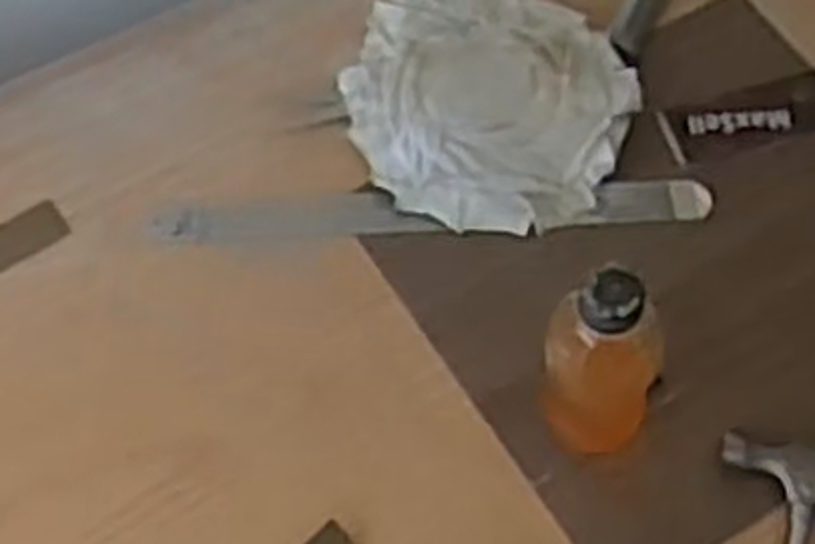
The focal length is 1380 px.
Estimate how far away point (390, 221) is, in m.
0.829
